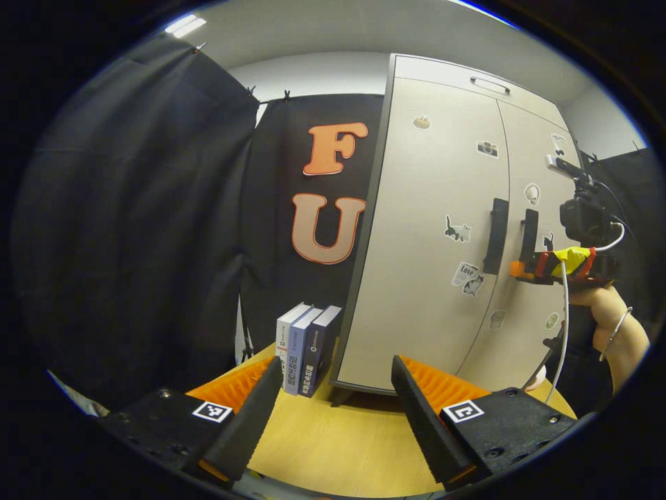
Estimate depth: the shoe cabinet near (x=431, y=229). 368 millimetres
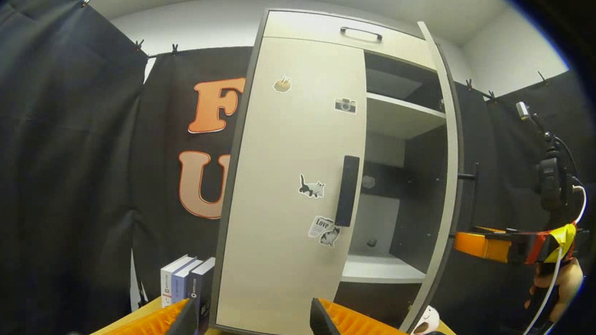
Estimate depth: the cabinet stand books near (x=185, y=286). 452 millimetres
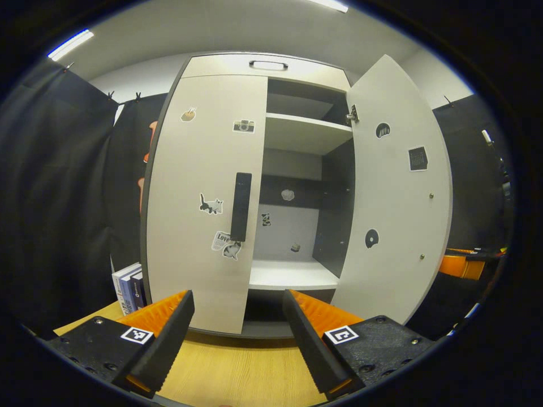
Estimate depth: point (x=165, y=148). 357 millimetres
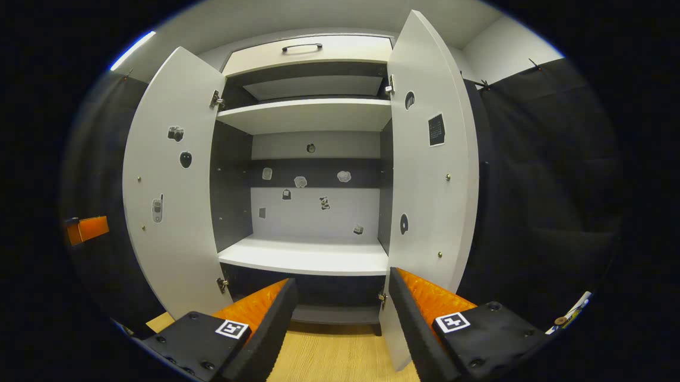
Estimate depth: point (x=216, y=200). 469 millimetres
